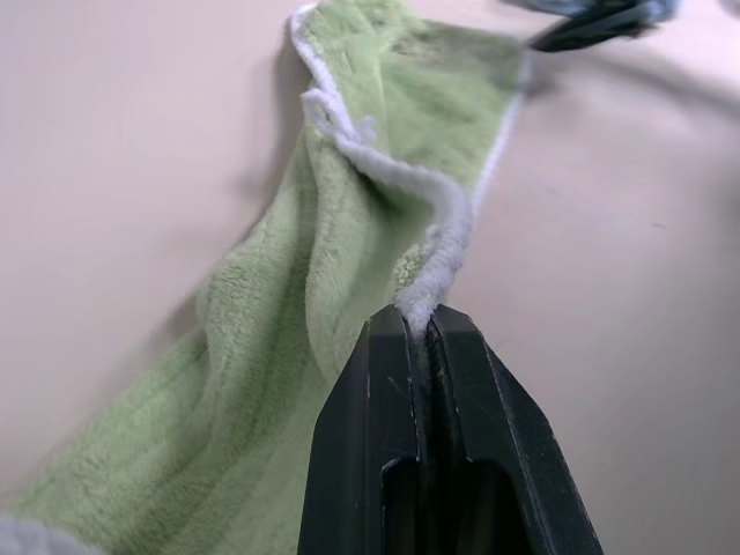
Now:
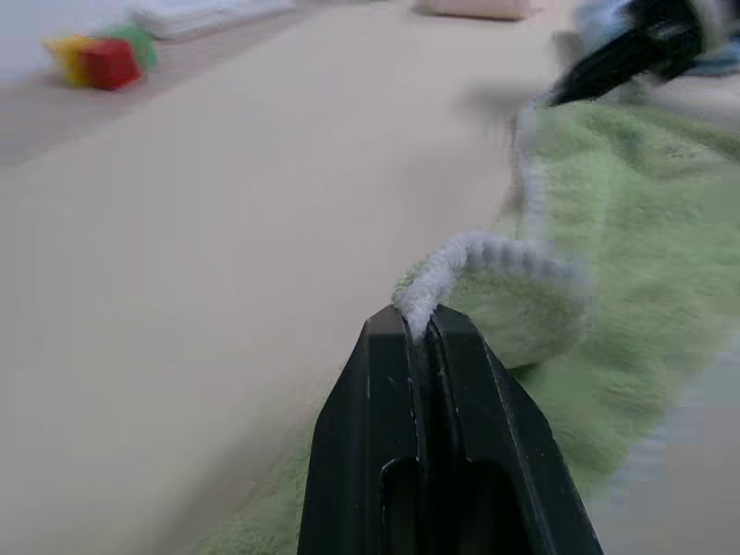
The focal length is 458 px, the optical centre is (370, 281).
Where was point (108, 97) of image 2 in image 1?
out of view
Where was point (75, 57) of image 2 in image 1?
out of view
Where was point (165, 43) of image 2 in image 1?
out of view
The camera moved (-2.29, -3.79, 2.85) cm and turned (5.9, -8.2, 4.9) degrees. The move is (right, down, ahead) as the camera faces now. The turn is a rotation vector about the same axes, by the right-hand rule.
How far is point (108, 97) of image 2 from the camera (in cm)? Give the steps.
In image 1: out of view, so can't triangulate
Depth by eye ~ 46.3 cm
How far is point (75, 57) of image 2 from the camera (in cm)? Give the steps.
In image 1: out of view, so can't triangulate
Depth by eye ~ 46.4 cm
